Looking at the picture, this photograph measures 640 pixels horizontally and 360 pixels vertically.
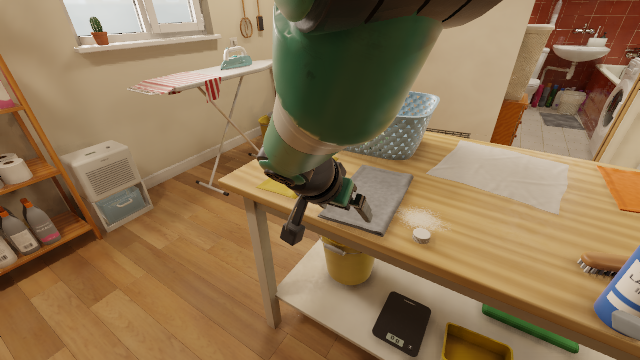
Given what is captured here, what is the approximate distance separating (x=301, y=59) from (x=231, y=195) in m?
2.243

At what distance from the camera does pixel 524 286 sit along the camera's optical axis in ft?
1.749

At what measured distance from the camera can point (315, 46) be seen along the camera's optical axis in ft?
0.345

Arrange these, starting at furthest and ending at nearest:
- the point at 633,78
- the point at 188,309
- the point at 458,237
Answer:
the point at 633,78 → the point at 188,309 → the point at 458,237

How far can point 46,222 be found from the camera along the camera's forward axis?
1.572 metres

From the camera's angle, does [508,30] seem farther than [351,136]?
Yes

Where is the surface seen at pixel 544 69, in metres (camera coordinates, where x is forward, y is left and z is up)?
(3.884, -3.107, 1.529)

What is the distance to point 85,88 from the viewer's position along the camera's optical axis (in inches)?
71.69

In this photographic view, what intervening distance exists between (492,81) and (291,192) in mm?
2380

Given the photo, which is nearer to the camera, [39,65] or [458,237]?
[458,237]

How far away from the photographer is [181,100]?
7.853 ft

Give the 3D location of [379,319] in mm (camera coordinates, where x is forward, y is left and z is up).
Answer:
(1077, -228, -535)

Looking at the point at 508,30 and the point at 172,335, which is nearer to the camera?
the point at 172,335

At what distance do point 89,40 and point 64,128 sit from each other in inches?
23.64

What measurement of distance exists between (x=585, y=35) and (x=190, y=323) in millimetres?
5225

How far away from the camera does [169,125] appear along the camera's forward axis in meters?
2.363

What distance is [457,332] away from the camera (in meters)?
1.018

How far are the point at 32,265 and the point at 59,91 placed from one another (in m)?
1.049

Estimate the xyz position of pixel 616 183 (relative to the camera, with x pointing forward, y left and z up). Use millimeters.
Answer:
(827, -874, -10)

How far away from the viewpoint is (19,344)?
4.107 ft

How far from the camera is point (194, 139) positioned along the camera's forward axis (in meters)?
2.601

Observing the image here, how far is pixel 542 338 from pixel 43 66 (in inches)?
109.02

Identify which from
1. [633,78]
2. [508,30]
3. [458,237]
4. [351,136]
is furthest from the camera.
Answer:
[633,78]
